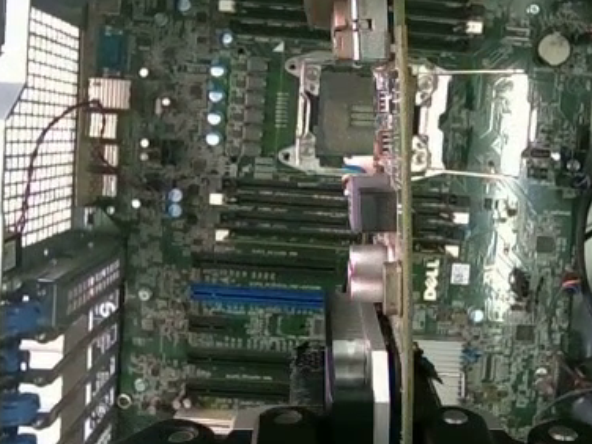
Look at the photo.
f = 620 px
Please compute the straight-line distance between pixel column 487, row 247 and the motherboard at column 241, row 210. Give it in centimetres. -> approx 15.7 cm
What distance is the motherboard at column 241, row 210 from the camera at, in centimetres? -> 38.9 cm or so.
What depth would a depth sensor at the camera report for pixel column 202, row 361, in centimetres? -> About 40.2 cm from the camera.
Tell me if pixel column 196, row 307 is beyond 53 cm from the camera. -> No
